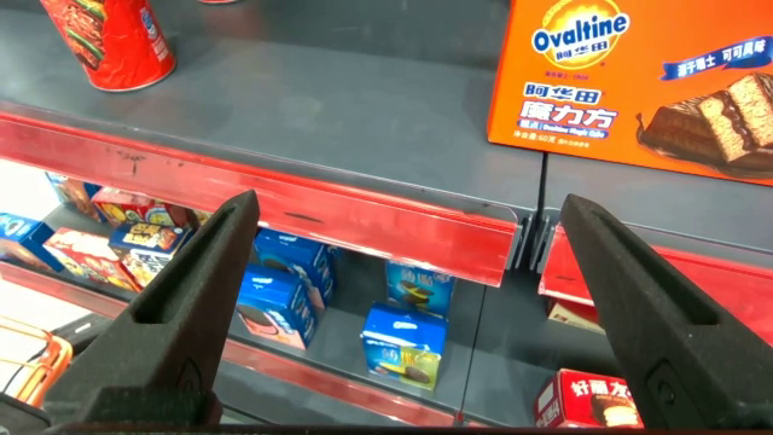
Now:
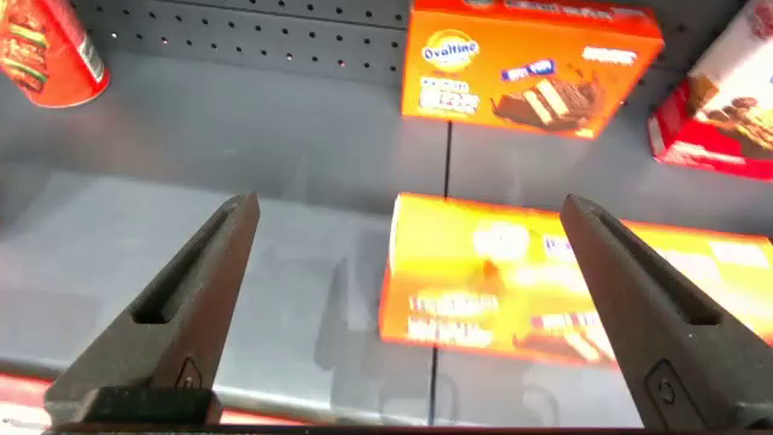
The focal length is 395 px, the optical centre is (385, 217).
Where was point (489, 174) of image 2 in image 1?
hidden
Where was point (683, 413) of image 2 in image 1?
on the gripper
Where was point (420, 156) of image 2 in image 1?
hidden
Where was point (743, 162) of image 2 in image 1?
out of view
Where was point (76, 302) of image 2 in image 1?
[204, 104]
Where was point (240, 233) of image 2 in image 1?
on the gripper
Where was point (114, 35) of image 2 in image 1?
out of view
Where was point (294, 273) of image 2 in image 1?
[398, 96]
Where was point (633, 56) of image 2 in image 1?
out of view
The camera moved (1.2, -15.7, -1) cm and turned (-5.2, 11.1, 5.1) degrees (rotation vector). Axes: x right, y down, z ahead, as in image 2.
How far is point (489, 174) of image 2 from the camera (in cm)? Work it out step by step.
Same point in image 1: hidden, so can't triangulate
Estimated depth ≈ 36.2 cm
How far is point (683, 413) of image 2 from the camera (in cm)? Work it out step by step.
Same point in image 1: it moves with the camera, so can't triangulate
Estimated depth ≈ 7.2 cm
